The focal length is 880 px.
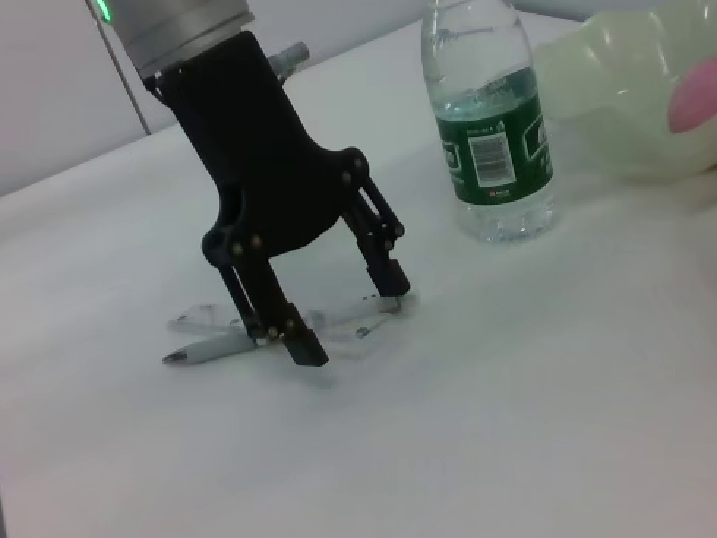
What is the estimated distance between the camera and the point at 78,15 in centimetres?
82.7

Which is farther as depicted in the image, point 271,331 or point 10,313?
point 10,313

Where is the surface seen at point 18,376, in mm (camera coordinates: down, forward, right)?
(66, 552, -208)

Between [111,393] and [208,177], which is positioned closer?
[111,393]

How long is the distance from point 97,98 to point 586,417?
639mm

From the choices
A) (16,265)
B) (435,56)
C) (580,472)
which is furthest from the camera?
(16,265)

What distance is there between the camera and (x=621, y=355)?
16.06 inches

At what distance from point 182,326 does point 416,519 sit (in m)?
0.237

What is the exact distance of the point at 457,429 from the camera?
1.305 feet

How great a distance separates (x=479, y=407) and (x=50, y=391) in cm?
26.3

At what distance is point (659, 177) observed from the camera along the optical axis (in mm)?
534

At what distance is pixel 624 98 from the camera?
623 mm

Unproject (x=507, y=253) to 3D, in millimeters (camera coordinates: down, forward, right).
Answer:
(-9, 512, 86)

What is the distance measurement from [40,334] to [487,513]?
0.358 m

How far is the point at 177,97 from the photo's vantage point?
375 mm

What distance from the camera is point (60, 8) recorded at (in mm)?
817

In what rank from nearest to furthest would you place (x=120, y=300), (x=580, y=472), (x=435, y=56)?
(x=580, y=472)
(x=435, y=56)
(x=120, y=300)

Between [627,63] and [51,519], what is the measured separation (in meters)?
0.477

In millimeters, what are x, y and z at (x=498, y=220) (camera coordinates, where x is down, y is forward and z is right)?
(-28, 512, 81)

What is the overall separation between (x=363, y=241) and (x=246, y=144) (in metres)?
0.096

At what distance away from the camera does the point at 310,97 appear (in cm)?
85.9

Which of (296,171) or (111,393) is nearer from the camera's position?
(296,171)

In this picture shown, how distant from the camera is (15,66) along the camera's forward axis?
821 mm
